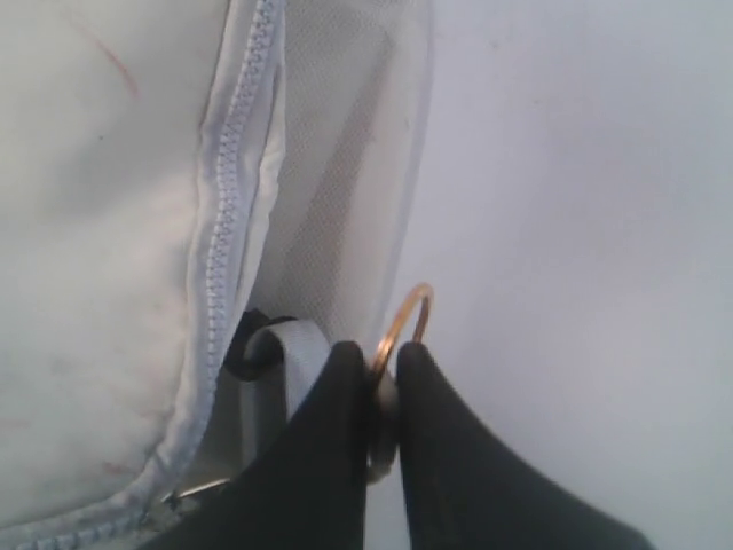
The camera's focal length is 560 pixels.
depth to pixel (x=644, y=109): 0.317 m
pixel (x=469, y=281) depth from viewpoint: 0.276 m
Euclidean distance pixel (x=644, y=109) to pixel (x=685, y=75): 0.038 m
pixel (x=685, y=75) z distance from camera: 0.328 m
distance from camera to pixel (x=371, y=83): 0.262 m
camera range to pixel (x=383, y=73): 0.263 m
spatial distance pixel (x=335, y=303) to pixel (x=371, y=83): 0.103 m
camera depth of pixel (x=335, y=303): 0.254 m
